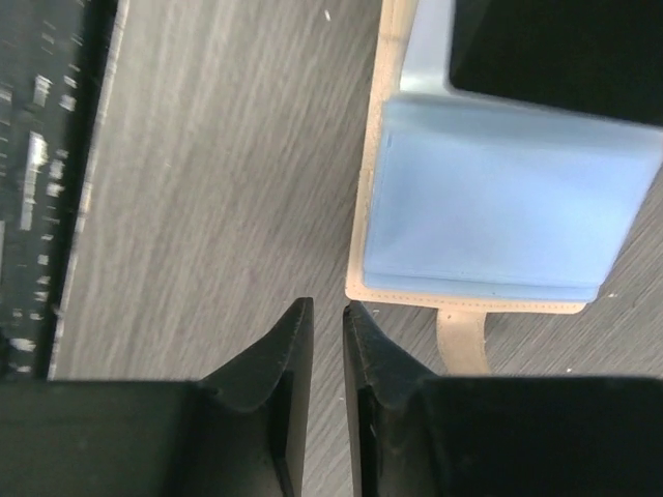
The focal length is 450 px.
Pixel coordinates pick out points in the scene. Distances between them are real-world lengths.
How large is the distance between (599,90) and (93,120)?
15.0cm

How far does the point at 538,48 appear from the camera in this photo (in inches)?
3.41

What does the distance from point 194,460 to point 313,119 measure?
0.431 feet

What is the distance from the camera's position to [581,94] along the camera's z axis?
3.54 inches

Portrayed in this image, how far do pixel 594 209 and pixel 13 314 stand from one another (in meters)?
0.239

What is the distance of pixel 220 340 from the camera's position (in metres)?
0.202

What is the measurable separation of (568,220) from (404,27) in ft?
0.294

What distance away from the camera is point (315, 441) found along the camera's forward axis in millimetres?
238

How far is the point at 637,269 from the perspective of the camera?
18.5 cm

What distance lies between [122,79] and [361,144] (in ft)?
0.267

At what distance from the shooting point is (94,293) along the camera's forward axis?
0.188 meters

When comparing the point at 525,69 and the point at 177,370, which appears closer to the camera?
the point at 525,69

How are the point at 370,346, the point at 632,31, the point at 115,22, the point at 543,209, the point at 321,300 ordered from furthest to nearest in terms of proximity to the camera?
the point at 321,300, the point at 543,209, the point at 115,22, the point at 370,346, the point at 632,31

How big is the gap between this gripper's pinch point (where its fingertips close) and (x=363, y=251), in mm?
32

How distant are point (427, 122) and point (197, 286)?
112 millimetres

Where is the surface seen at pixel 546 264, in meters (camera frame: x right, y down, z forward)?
(0.083, 0.006, 0.171)

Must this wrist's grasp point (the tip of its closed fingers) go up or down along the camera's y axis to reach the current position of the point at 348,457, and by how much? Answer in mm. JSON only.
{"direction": "down", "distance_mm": 95}

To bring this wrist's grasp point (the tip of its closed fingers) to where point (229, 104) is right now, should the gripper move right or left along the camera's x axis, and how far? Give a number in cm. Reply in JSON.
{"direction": "left", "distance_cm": 3.2}

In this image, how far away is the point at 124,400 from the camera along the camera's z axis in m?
0.033

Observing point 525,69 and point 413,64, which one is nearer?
point 525,69

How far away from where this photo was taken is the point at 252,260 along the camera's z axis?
0.181 meters

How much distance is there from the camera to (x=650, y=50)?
78 mm

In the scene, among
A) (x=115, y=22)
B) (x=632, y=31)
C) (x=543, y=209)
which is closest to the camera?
(x=632, y=31)

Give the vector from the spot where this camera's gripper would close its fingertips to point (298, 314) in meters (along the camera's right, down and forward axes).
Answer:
(-0.007, -0.002, -0.026)

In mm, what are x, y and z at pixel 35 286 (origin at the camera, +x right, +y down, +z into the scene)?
(-124, 16, 186)

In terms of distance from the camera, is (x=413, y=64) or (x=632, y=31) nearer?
(x=632, y=31)

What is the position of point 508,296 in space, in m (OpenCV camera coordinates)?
(0.071, 0.019, 0.178)
